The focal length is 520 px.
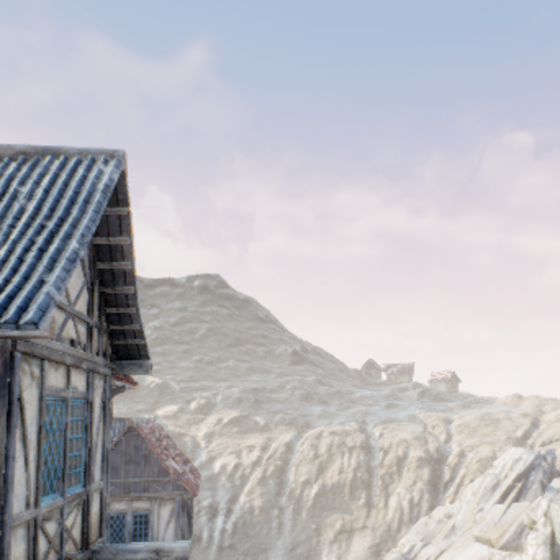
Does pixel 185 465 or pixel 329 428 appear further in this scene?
pixel 329 428

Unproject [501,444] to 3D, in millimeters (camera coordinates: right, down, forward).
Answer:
(24435, 18177, 53758)

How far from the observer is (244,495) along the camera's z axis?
49.4m

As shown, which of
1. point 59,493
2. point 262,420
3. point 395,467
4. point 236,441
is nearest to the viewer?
point 59,493

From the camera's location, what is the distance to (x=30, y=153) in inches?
324

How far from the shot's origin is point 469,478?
47.1 meters

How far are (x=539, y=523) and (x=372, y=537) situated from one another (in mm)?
16517

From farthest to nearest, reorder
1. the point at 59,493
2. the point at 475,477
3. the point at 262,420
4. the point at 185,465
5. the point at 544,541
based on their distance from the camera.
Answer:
1. the point at 262,420
2. the point at 475,477
3. the point at 544,541
4. the point at 185,465
5. the point at 59,493

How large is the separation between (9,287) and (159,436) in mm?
19547

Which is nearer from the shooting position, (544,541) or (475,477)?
(544,541)

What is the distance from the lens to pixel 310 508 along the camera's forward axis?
156ft

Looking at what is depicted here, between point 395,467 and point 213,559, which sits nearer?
point 213,559

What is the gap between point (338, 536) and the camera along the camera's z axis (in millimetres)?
43536

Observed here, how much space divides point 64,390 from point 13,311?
2.32 metres

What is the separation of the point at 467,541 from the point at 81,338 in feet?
120

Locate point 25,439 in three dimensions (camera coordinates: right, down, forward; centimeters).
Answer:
(-287, 185, 597)

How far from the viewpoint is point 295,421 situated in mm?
69936

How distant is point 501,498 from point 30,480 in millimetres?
39028

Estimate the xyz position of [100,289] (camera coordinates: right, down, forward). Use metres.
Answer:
(-2.96, 0.23, 9.10)

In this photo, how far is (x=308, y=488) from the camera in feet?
166

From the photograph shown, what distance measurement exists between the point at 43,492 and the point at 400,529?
4392 cm

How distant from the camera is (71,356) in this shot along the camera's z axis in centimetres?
745

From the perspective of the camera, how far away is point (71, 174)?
7.78 metres
